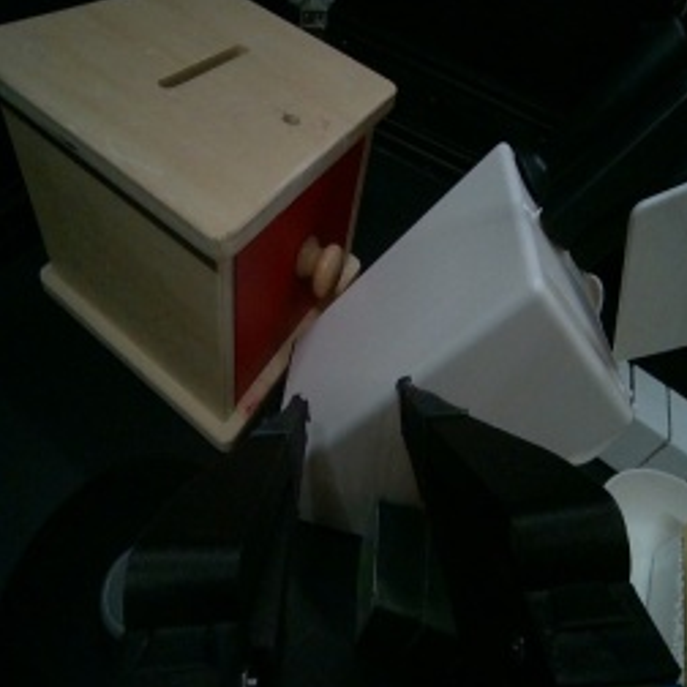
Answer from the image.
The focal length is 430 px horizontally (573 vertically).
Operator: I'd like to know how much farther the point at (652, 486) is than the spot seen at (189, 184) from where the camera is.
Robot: 6 cm
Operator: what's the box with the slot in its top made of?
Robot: Looks like light wood
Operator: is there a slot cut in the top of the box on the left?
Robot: Yes, there's a narrow slot in its top.
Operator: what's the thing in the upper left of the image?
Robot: A box with a red front panel and a round knob
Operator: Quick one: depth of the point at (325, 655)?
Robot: 20 cm
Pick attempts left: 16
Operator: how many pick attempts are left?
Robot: There are 16 pick attempts left.
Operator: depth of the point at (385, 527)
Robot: 19 cm
